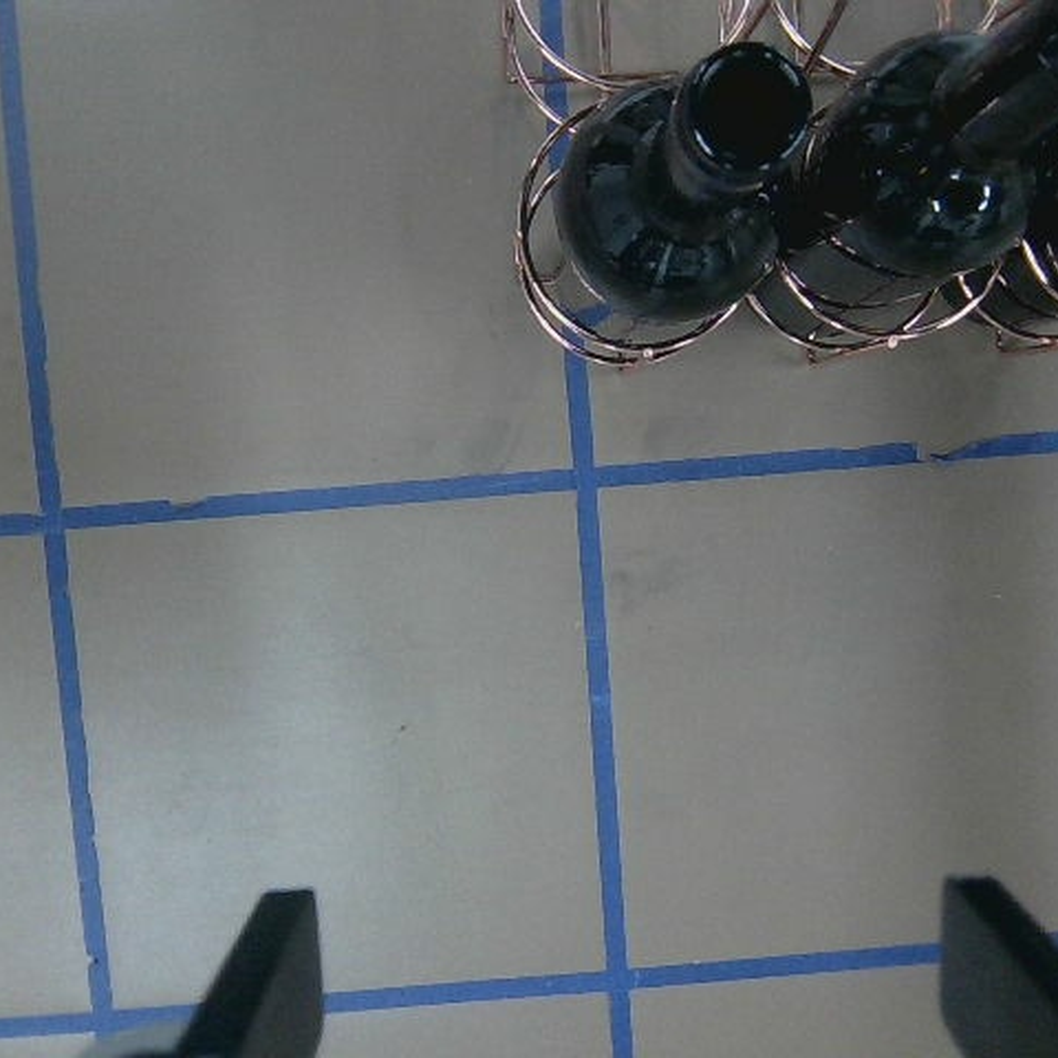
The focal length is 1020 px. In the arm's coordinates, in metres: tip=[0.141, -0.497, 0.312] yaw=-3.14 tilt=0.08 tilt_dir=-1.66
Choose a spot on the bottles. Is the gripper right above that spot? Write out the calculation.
Bottles: at (675, 221)
Where the gripper would land: (571, 646)
Offset right in the image: about 0.025 m
Offset up in the image: about 0.140 m
Image right, in the arm's axes = (cos(yaw), sin(yaw)) = (cos(-3.14), sin(-3.14)) = (-1.000, -0.002)
Image up, in the arm's axes = (-sin(yaw), cos(yaw)) = (0.002, -1.000)
Move = offset right * image right + offset up * image up = 0.025 * (-1.000, -0.002) + 0.140 * (0.002, -1.000) = (-0.025, -0.140) m
Target = tip + move = (0.141, -0.497) + (-0.025, -0.140) = (0.116, -0.637) m
Length of the move = sqrt((-0.025)^2 + (-0.140)^2) = 0.142 m
Lined up (within 0.02 m)? 0.142 >= 0.02, so no
